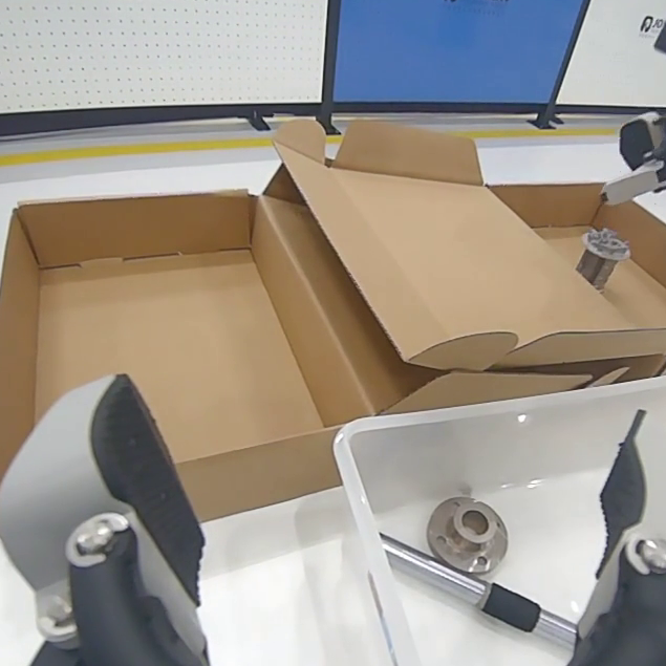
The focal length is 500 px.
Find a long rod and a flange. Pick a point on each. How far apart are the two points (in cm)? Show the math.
Long rod: pixel (478, 597), depth ≈ 32.4 cm
Flange: pixel (471, 529), depth ≈ 34.7 cm
Gap in the image plane ≈ 3.8 cm
Depth gap = 34.7 - 32.4 = 2.3 cm
Distance = sqrt(gap in the image plane^2 + depth gap^2) = sqrt(3.8^2 + 2.3^2) = 4.4 cm
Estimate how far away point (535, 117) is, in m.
2.716
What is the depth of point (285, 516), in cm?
35.6
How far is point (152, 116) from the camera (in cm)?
184.6
